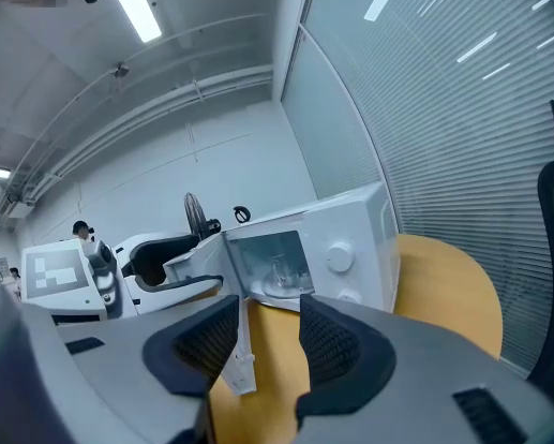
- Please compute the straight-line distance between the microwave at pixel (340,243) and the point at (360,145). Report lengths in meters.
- 1.025m
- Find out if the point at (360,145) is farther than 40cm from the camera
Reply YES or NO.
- YES.
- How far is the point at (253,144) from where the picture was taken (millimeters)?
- The camera is 2077mm from the point at (253,144).
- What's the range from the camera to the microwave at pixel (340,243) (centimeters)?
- Close to 21.4cm.
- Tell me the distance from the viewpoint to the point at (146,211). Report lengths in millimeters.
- The camera is 1949mm from the point at (146,211).
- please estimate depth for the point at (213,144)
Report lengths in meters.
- It's roughly 2.040m from the lens.
